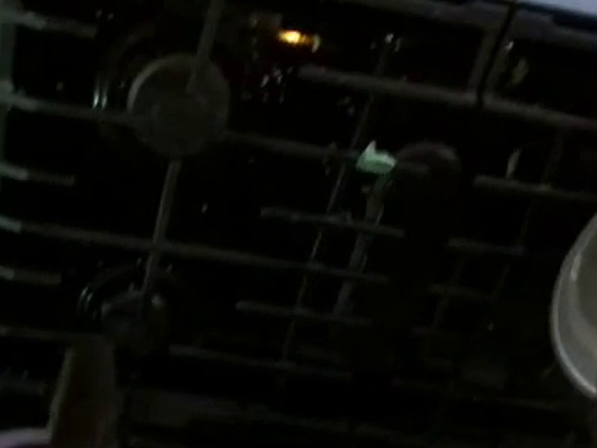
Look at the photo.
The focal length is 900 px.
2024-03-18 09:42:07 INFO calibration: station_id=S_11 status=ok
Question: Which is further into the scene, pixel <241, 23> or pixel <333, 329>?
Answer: pixel <333, 329>

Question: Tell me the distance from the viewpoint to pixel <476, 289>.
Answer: 83.9 cm

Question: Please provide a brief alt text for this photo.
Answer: A dimly lit view from above of a gas stove with metal grates and a small scrap resting on them.

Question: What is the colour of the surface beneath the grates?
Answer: The surface beneath the grates is black.

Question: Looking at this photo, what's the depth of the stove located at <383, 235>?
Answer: 79.1 cm

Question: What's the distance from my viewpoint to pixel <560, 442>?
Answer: 95.4 cm

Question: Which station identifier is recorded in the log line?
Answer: S_11

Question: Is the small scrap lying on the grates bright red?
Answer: No, it is pale green.

